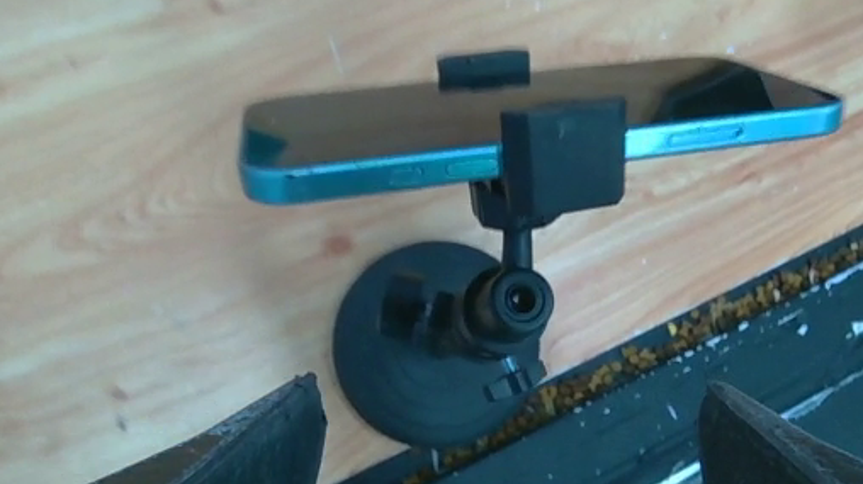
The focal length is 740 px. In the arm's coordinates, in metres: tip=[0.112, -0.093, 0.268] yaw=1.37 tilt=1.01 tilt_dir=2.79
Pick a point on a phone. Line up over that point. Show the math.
Phone: pixel (374, 140)
Spot straight below the gripper: (400, 380)
Offset right in the image: about -0.028 m
Offset up in the image: about 0.054 m
Image right, in the arm's axes = (cos(yaw), sin(yaw)) = (cos(1.37), sin(1.37)) = (0.199, 0.980)
Image up, in the arm's axes = (-sin(yaw), cos(yaw)) = (-0.980, 0.199)
Move = offset right * image right + offset up * image up = -0.028 * (0.199, 0.980) + 0.054 * (-0.980, 0.199) = (-0.058, -0.017) m
Target = tip + move = (0.112, -0.093) + (-0.058, -0.017) = (0.054, -0.110) m
Length of the move = sqrt((-0.058)^2 + (-0.017)^2) = 0.060 m
Lined up already (within 0.02 m)? 0.060 >= 0.02, so no
